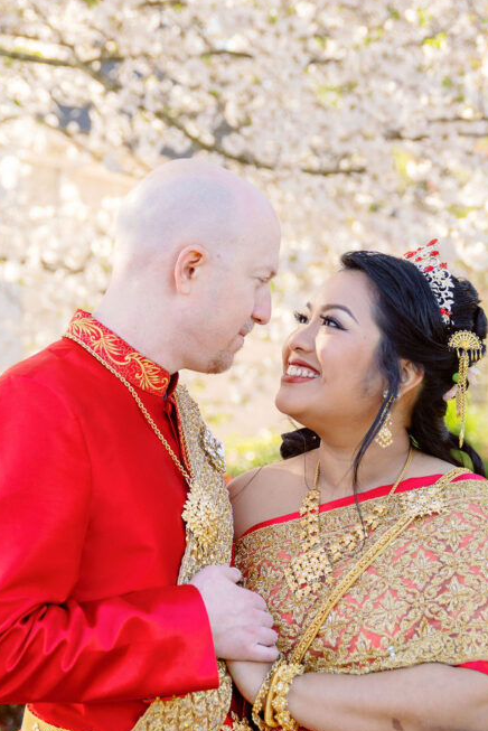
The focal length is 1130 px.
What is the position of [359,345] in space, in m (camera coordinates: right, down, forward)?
(0.29, -0.05, 2.83)

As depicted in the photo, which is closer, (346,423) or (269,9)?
(346,423)

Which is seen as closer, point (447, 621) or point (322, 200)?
point (447, 621)

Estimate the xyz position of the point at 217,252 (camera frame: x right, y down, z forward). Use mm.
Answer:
(-57, -243, 2423)

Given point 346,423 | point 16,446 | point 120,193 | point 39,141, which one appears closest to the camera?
point 16,446

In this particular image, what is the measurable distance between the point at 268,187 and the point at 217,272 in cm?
465

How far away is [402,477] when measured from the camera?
284cm

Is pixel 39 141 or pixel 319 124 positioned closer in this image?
pixel 319 124

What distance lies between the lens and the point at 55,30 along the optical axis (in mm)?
6308

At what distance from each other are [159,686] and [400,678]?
553 millimetres

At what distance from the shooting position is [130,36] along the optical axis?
6.42 metres

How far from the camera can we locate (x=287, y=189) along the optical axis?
6642 millimetres

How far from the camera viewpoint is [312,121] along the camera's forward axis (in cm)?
650

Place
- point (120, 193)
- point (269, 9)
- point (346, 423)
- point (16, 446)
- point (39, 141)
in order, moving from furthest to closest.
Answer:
point (120, 193)
point (39, 141)
point (269, 9)
point (346, 423)
point (16, 446)

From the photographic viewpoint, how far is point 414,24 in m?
6.39

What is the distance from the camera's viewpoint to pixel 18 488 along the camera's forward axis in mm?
2088

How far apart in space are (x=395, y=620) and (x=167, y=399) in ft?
2.32

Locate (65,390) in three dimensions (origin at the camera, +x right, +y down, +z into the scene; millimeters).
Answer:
(-364, 50, 2298)

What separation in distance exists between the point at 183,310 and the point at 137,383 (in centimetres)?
19

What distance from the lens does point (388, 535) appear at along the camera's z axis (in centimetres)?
266

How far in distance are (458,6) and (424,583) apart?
4547 mm

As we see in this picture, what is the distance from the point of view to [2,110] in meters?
7.67

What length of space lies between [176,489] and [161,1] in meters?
4.70
